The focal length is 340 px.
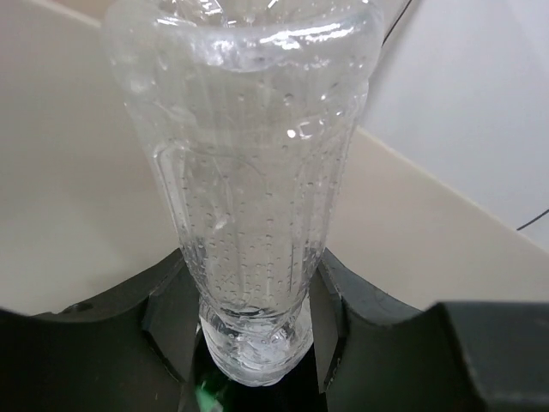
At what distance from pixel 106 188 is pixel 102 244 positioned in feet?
0.368

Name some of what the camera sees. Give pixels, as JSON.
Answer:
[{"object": "plain clear bottle", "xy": [257, 197]}]

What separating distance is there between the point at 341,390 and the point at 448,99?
1205mm

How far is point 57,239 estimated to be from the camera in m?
0.447

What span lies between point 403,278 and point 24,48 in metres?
0.696

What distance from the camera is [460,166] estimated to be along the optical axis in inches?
42.87

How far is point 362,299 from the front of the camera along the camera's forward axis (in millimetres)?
81

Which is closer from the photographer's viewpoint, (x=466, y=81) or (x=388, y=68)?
(x=466, y=81)

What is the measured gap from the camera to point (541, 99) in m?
0.950

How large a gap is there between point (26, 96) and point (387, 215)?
56.7cm

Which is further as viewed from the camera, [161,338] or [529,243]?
[529,243]

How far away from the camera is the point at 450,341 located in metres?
0.036

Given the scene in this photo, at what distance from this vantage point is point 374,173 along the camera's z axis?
1.998 feet

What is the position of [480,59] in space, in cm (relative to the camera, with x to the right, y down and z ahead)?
(64.3, -45.2, 100.6)

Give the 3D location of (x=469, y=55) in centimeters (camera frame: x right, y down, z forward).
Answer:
(61.7, -47.1, 101.9)

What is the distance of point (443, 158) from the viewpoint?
111.3cm

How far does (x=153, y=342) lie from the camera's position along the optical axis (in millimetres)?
83

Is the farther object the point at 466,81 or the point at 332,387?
the point at 466,81
